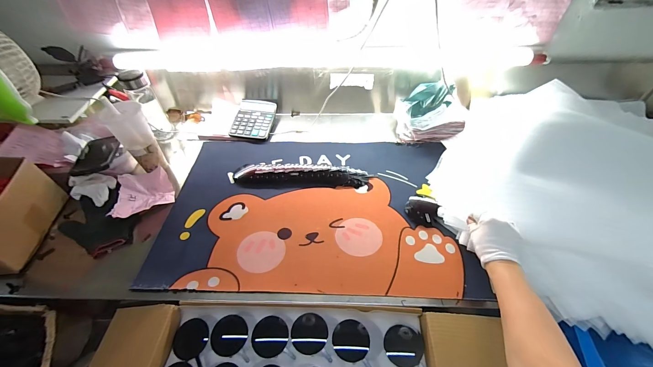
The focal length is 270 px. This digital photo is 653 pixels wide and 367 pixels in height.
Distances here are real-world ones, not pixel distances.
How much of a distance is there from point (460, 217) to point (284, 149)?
1.613 feet

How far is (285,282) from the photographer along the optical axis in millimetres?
528

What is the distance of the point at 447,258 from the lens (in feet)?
1.81

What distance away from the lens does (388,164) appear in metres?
0.74

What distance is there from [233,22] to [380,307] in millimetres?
746

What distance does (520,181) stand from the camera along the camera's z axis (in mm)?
560

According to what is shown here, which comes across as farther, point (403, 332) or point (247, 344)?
point (403, 332)

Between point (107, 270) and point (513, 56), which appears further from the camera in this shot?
point (513, 56)

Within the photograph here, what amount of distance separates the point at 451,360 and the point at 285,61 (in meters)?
0.77

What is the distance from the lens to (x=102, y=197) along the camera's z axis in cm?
67.4

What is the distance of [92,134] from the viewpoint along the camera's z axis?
775 millimetres

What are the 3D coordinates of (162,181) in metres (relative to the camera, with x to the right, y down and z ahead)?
(-0.414, -0.004, 0.690)

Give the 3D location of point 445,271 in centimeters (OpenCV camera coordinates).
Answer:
(23.3, 17.3, 53.5)

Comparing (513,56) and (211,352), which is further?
(513,56)

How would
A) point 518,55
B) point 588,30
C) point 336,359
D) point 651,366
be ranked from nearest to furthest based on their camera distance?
point 336,359
point 651,366
point 588,30
point 518,55

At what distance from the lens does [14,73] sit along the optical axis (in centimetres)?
62.7

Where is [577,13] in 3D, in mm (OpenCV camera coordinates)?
(608, -411, 664)

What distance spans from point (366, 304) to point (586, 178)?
475 mm

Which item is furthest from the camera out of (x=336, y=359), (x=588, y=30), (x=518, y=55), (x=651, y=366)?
(x=518, y=55)

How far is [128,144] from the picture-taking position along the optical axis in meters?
0.68

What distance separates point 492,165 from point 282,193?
1.667 feet

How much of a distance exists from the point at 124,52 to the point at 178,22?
19.8 cm

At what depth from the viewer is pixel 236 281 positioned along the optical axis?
52.8cm
